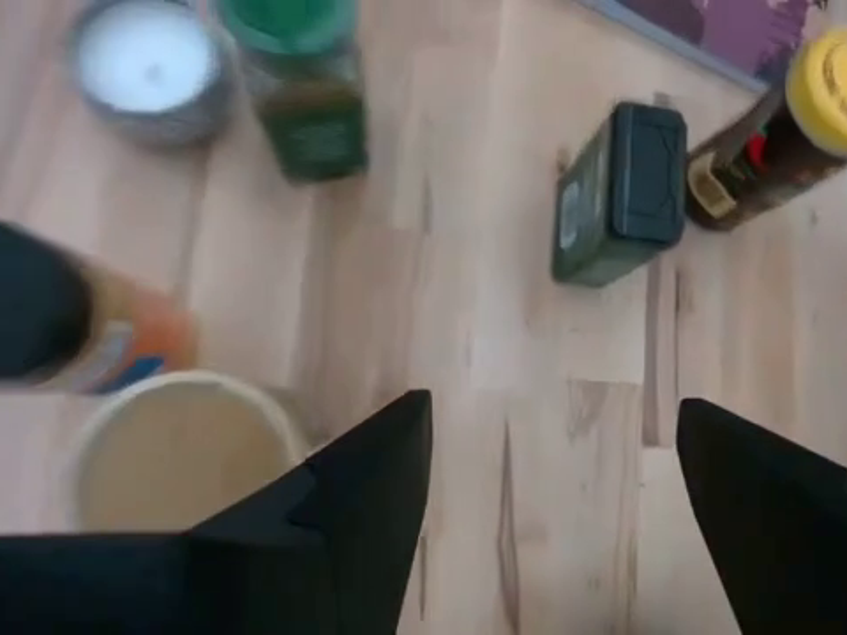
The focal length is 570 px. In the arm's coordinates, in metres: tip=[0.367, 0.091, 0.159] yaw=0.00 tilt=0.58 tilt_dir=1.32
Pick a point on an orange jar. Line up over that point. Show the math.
Orange jar: at (44, 330)
Spot straight below the gripper: (471, 430)
Gap right in the picture ≈ -0.125 m
Gap up in the picture ≈ 0.024 m
Picture right, in the arm's axes = (cos(yaw), sin(yaw)) = (cos(0.00), sin(0.00)) = (1.000, 0.000)
Picture up, in the arm's axes = (-sin(yaw), cos(yaw)) = (0.000, 1.000)
Move = gap right * picture right + gap up * picture up = -0.125 * (1.000, 0.000) + 0.024 * (0.000, 1.000) = (-0.125, 0.024) m
Goal = tip + move = (0.367, 0.091) + (-0.125, 0.024) = (0.242, 0.115) m
Length of the move = sqrt((-0.125)^2 + 0.024^2) = 0.127 m
Lined up to begin with (within 0.02 m)? 0.127 >= 0.02, so no
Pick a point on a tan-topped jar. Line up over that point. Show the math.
Tan-topped jar: at (170, 463)
Spot straight below the gripper: (471, 430)
Gap right in the picture ≈ -0.092 m
Gap up in the picture ≈ -0.011 m
Picture right, in the arm's axes = (cos(yaw), sin(yaw)) = (cos(0.00), sin(0.00)) = (1.000, 0.000)
Picture up, in the arm's axes = (-sin(yaw), cos(yaw)) = (0.000, 1.000)
Move = gap right * picture right + gap up * picture up = -0.092 * (1.000, 0.000) + (-0.011) * (0.000, 1.000) = (-0.092, -0.011) m
Goal = tip + move = (0.367, 0.091) + (-0.092, -0.011) = (0.275, 0.080) m
Length of the move = sqrt((-0.092)^2 + (-0.011)^2) = 0.093 m
Lined up to begin with (within 0.02 m)? 0.093 >= 0.02, so no
